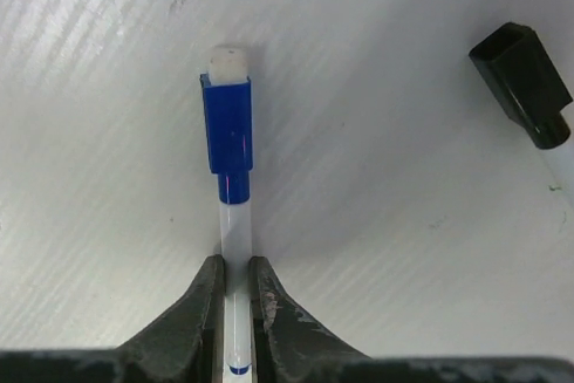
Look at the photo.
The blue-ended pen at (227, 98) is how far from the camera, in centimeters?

11.1 cm

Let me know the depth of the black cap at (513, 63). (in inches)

4.3 in

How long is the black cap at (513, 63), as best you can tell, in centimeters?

3.4 cm

